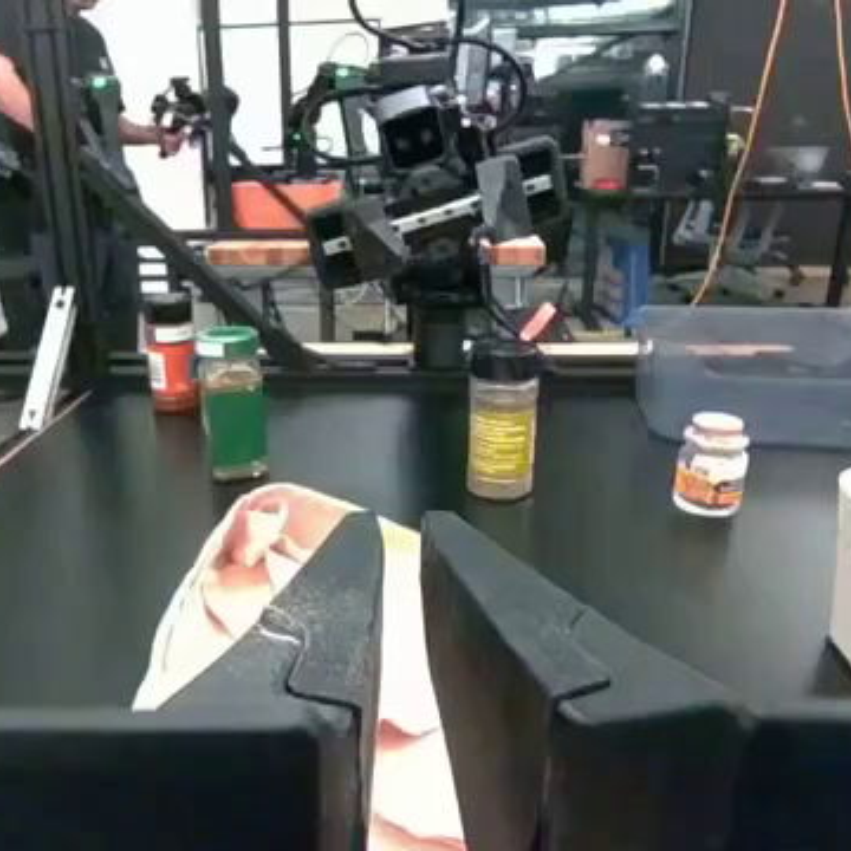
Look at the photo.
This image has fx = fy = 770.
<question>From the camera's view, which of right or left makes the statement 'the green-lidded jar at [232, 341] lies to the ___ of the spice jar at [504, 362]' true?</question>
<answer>left</answer>
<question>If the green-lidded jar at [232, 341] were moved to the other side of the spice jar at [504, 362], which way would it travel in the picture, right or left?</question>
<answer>right</answer>
